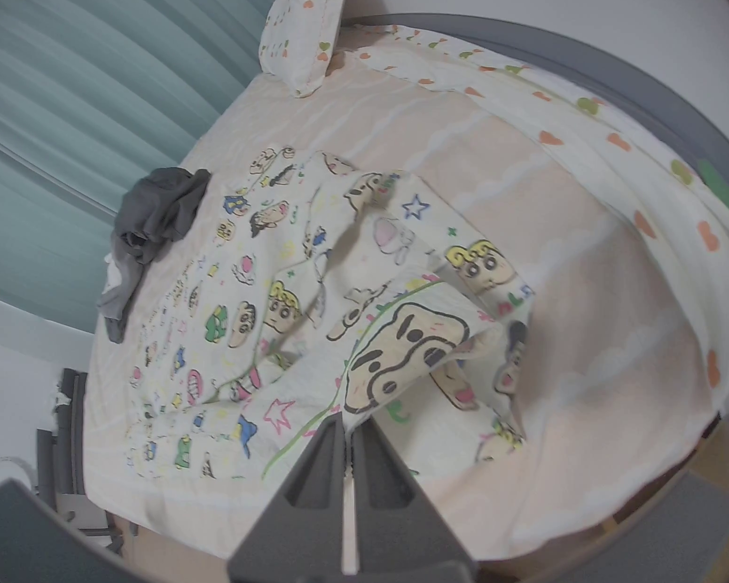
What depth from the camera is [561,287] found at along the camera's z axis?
13.0cm

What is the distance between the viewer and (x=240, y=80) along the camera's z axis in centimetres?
95.5

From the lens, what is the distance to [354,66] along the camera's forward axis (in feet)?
1.247

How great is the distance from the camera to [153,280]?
480 mm

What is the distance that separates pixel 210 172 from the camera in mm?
522

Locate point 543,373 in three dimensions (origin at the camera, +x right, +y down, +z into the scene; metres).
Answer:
(0.104, 0.047, 0.121)

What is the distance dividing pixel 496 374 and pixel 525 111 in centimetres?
23.1

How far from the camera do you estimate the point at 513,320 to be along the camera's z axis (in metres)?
0.136

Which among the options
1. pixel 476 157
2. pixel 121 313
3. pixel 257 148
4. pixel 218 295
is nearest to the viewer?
pixel 476 157

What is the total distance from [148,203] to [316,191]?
44.6 cm

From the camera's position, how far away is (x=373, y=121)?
0.264 m

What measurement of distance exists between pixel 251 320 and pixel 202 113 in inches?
58.80

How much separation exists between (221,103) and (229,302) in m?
1.433

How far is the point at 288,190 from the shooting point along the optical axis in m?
0.278

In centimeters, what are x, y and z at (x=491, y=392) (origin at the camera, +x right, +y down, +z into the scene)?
(7.1, 5.5, 12.2)

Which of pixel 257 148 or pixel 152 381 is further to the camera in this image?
pixel 257 148

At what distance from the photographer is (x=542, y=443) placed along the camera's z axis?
0.352ft

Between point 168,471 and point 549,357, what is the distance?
0.439 m

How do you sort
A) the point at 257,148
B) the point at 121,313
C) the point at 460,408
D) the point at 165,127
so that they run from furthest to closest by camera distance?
the point at 165,127, the point at 121,313, the point at 257,148, the point at 460,408

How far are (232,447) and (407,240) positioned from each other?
0.797 feet

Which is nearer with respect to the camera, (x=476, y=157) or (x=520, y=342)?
(x=520, y=342)

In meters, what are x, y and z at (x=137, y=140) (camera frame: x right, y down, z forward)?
(-1.264, -0.867, 0.881)

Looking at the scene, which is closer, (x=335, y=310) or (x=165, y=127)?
(x=335, y=310)
